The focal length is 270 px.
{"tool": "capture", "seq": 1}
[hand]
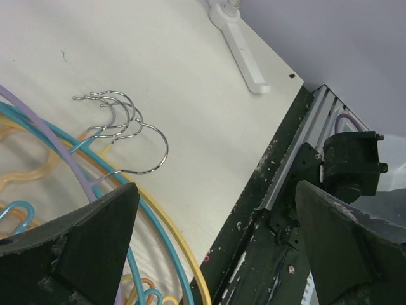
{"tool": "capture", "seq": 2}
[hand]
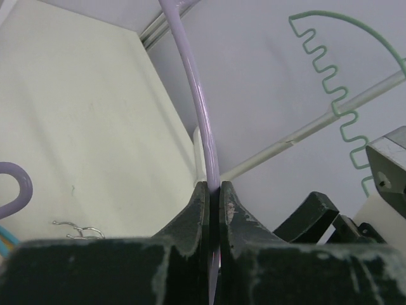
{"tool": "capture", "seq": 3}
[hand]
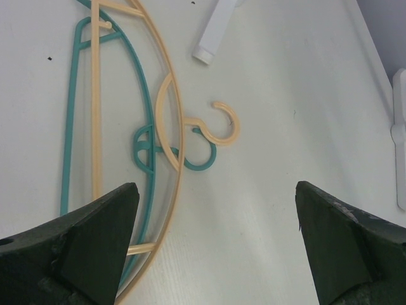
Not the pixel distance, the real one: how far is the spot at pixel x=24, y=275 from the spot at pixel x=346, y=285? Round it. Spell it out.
four inches
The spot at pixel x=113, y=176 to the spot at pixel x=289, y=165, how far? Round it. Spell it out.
eleven inches
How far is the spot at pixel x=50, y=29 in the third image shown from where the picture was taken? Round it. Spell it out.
thirteen inches
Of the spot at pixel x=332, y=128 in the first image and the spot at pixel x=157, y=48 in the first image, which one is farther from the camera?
the spot at pixel x=332, y=128 in the first image
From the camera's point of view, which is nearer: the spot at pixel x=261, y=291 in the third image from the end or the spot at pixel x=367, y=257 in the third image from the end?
the spot at pixel x=367, y=257 in the third image from the end
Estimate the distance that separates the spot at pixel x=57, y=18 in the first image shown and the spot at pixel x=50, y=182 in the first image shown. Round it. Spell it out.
nine inches
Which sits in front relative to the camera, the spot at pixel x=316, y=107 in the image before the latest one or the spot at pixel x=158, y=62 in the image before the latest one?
the spot at pixel x=316, y=107 in the image before the latest one
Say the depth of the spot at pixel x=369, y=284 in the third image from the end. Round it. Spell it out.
three inches
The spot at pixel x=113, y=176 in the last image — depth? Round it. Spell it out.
thirteen inches
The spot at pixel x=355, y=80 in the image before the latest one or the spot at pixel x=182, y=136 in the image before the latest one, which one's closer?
the spot at pixel x=355, y=80 in the image before the latest one
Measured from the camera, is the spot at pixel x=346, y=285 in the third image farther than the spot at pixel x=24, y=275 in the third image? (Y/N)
Y
